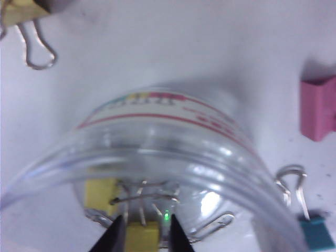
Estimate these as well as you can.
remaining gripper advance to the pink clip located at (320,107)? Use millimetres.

28 millimetres forward.

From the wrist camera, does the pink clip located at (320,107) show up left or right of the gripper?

Right, judging by the image.

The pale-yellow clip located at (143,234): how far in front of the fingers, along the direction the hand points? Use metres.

0.019 metres ahead.

